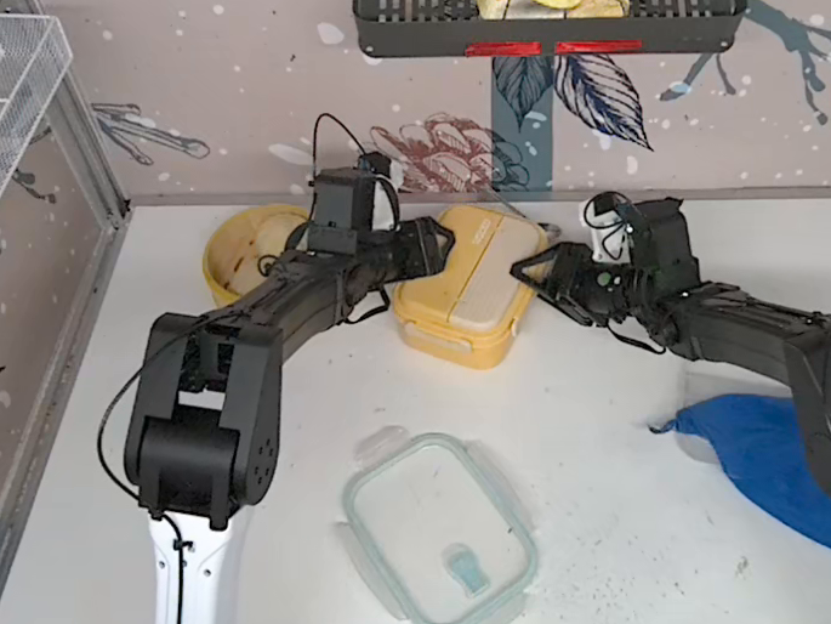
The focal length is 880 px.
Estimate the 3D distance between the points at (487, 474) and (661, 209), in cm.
33.9
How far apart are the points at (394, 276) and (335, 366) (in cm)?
15.8
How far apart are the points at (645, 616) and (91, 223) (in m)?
0.917
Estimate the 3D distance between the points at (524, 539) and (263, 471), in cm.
36.3
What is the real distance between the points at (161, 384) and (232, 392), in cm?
5.2
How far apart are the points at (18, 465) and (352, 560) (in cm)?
44.9
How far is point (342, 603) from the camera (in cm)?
90.6
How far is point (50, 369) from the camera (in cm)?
111.1
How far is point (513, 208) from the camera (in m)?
1.229
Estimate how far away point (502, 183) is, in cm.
127.3
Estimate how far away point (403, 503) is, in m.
0.948
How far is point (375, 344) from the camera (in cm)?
107.0
